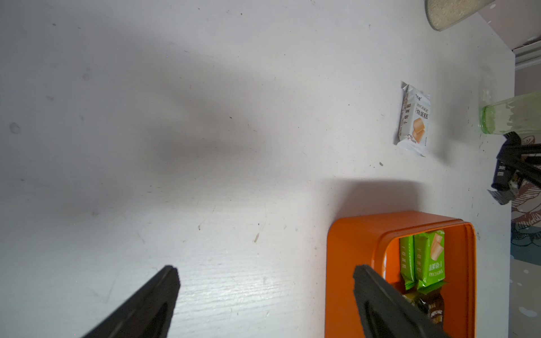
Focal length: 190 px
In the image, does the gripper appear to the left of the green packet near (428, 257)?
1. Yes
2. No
1
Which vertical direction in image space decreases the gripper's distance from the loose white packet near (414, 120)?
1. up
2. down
1
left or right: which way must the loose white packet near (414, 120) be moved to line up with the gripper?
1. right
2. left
2
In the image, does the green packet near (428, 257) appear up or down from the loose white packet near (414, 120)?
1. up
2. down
2
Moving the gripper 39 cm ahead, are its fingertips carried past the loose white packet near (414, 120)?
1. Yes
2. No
1
